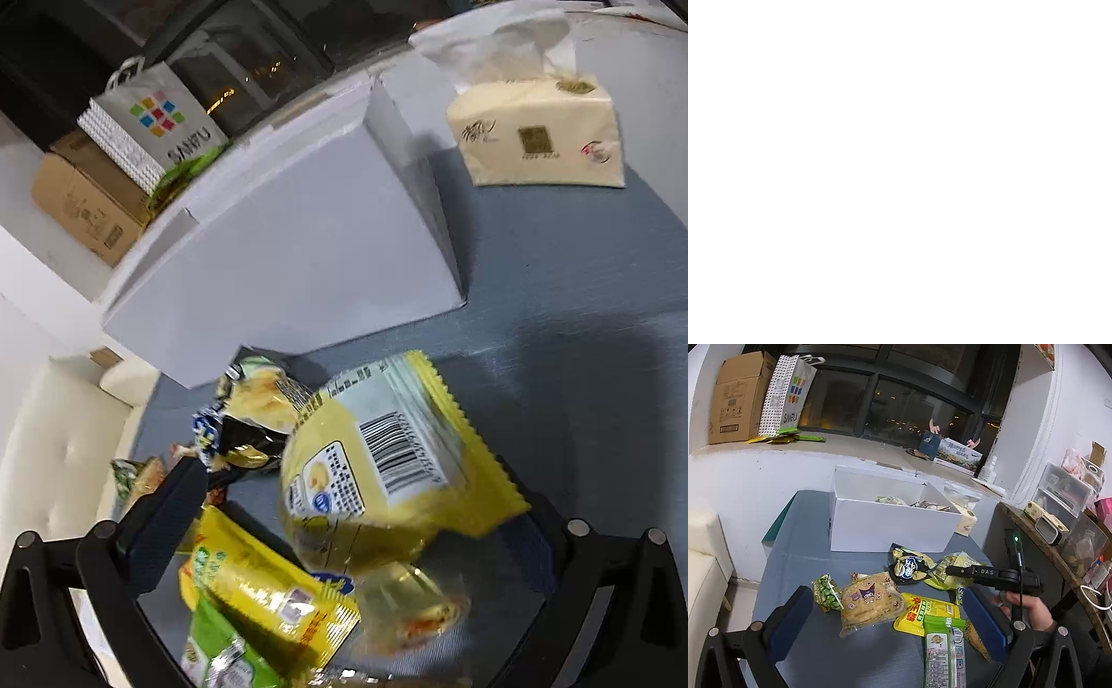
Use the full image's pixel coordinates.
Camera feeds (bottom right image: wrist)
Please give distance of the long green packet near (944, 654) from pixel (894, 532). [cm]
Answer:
24.4
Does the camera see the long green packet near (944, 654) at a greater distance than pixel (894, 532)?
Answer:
no
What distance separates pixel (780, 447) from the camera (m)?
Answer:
0.461
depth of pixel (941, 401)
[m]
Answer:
0.976
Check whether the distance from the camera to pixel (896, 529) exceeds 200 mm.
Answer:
yes
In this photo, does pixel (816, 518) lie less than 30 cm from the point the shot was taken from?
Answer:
no
